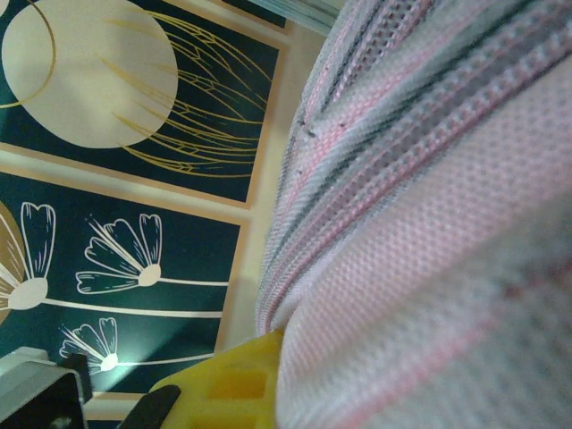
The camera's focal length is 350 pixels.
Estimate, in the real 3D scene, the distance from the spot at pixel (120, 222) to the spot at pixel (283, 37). Approximately 46.1 centimetres.
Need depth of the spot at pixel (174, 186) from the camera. Depth: 60.3 centimetres.
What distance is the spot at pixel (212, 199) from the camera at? Close to 62.6 centimetres.
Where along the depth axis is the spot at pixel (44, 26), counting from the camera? Roughly 53.7 centimetres from the viewpoint.
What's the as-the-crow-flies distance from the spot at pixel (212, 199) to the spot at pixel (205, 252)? Best guess: 9.4 centimetres.
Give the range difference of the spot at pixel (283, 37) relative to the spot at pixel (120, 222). 11.7 centimetres more distance.
